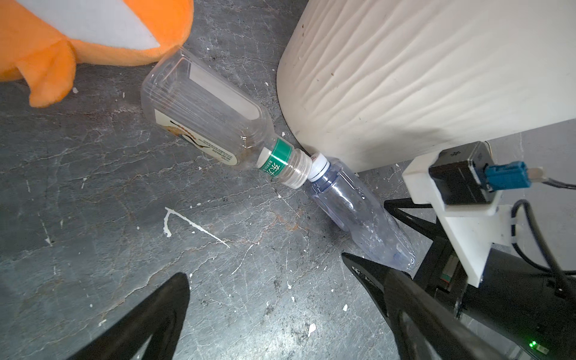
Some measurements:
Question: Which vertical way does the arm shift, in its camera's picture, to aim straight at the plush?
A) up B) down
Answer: A

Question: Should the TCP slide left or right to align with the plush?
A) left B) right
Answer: A

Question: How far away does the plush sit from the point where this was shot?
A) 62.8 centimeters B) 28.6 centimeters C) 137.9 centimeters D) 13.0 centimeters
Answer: D

